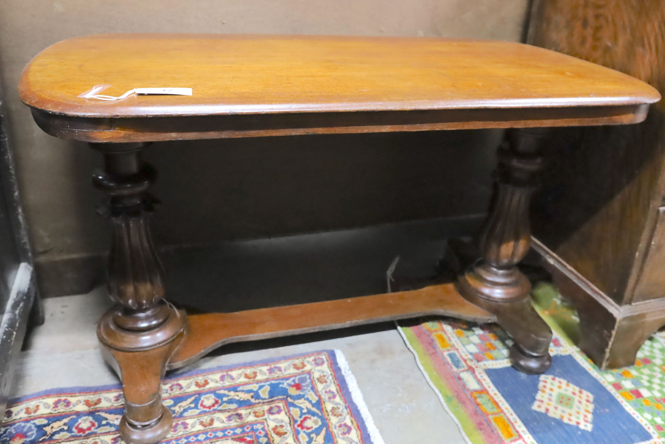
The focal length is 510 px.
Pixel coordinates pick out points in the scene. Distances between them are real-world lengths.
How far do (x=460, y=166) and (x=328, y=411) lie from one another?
108 cm

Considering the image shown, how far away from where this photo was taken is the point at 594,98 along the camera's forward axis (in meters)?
1.00

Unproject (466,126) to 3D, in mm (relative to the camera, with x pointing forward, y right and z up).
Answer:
(948, 247, 176)

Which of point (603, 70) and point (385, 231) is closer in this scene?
point (603, 70)

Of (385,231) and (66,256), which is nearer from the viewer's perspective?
(66,256)

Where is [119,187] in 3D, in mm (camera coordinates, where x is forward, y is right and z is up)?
(1056, -440, 71)

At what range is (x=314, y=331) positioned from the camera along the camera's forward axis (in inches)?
53.0

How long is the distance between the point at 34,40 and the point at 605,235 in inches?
64.5

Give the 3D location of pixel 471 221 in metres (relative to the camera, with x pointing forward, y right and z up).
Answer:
(2.06, 0.56, 0.00)

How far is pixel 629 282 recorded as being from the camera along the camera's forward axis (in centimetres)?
136

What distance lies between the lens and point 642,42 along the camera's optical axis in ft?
4.04

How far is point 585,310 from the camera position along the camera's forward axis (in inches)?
59.1

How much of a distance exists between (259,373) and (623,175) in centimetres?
111

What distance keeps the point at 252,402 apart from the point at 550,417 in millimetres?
756

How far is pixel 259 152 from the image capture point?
171 centimetres

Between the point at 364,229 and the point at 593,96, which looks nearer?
the point at 593,96

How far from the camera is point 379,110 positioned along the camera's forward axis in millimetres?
875

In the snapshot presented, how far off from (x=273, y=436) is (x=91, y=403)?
1.52ft

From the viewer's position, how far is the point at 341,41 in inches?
54.3

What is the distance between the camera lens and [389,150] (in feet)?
6.01

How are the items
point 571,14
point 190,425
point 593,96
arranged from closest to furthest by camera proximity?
point 593,96
point 190,425
point 571,14

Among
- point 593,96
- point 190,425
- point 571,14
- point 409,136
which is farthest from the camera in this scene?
point 409,136

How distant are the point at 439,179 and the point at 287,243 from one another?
0.63 meters
